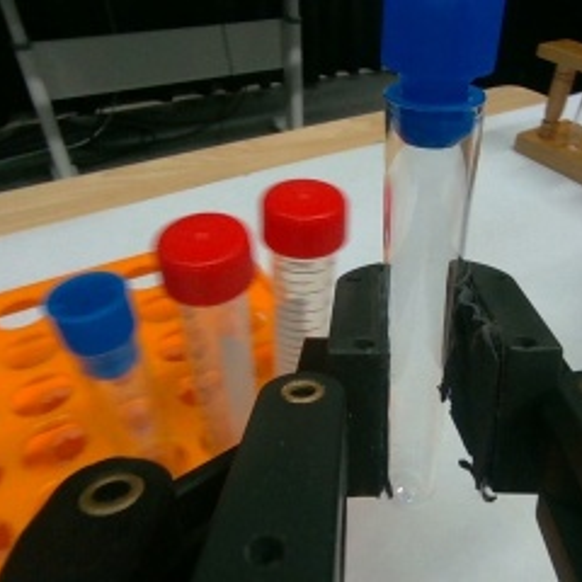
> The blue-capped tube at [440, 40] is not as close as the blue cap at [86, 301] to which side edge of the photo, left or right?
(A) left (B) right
A
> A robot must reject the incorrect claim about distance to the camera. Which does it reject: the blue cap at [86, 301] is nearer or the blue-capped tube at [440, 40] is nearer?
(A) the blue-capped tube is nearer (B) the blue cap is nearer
B
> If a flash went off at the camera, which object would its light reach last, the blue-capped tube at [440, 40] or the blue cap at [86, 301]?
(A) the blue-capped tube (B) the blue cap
B
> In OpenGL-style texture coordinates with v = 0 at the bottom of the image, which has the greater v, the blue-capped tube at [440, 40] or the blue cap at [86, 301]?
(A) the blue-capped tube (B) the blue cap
A
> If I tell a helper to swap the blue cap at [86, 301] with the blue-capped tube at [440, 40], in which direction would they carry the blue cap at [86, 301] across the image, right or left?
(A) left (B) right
B
